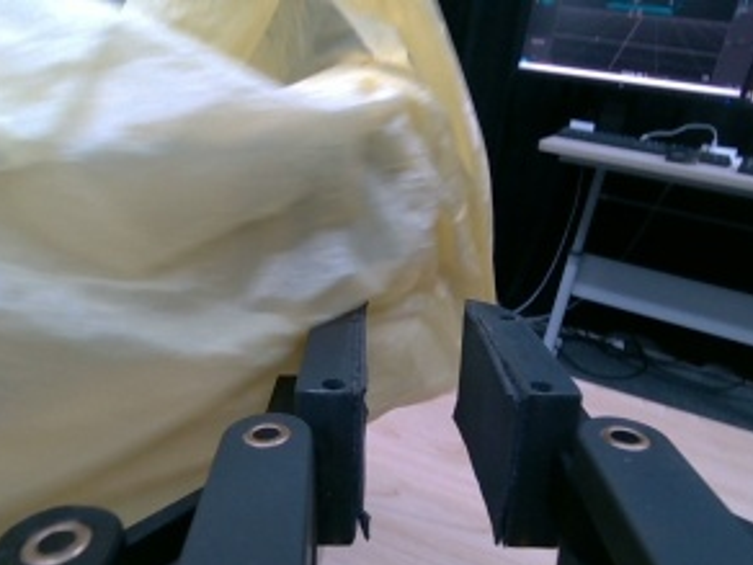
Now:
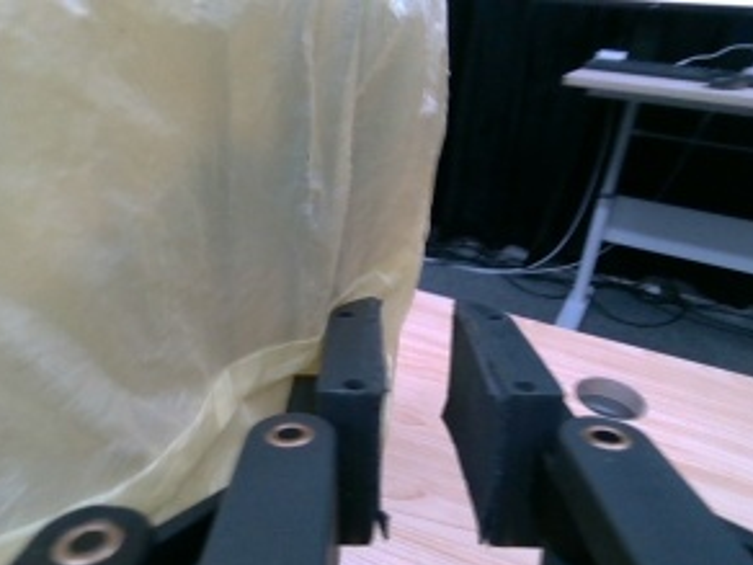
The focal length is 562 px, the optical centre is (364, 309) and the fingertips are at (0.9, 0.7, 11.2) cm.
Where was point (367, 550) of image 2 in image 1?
[347, 552]
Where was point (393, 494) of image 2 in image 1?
[372, 492]
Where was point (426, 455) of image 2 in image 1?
[401, 459]
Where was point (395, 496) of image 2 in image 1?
[374, 494]
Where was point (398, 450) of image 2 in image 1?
[377, 455]
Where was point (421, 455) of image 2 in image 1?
[397, 459]
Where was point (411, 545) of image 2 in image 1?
[389, 550]
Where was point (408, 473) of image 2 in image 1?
[386, 476]
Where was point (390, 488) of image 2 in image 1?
[371, 488]
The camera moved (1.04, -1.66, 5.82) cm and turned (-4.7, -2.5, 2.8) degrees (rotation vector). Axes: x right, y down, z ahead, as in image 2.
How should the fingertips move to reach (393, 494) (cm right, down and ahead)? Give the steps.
Same point in image 1: (372, 492)
Lens distortion: small
Corrected for the turn = (372, 492) rotated by (4.7, 2.5, -2.8) degrees = (404, 441)
Shift in y = 441 - 494 = -53 px
Pixels from centre = 441 - 309 = 132 px
Depth = (focal length × move down - pixels from centre × move ahead) / shift = (562 × (-1.66) - 132 × 5.82) / (-53) = (-932.92 - 768.24) / (-53) = -1701.16 / (-53) = 32.1 cm
Right of the camera = (x - centre x) × depth / focal length = (393 - 364) × 32.1 / 562 = 1.7 cm
Down from the camera = (y - centre y) × depth / focal length = (494 - 309) × 32.1 / 562 = 10.6 cm
Offset = (right, down, depth) - fingertips = (1.7, 10.6, 32.1) - (0.9, 0.7, 11.2) = (0.8, 9.9, 20.9) cm
Between the fingers? no
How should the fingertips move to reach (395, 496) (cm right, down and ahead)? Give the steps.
Same point in image 1: (374, 494)
Lens distortion: small
Corrected for the turn = (374, 494) rotated by (4.7, 2.5, -2.8) degrees = (406, 443)
Shift in y = 443 - 496 = -53 px
Pixels from centre = 443 - 309 = 134 px
Depth = (focal length × move down - pixels from centre × move ahead) / shift = (562 × (-1.66) - 134 × 5.82) / (-53) = (-932.92 - 779.88) / (-53) = -1712.8 / (-53) = 32.3 cm
Right of the camera = (x - centre x) × depth / focal length = (395 - 364) × 32.3 / 562 = 1.8 cm
Down from the camera = (y - centre y) × depth / focal length = (496 - 309) × 32.3 / 562 = 10.7 cm
Offset = (right, down, depth) - fingertips = (1.8, 10.7, 32.3) - (0.9, 0.7, 11.2) = (0.9, 10.0, 21.1) cm
Between the fingers? no
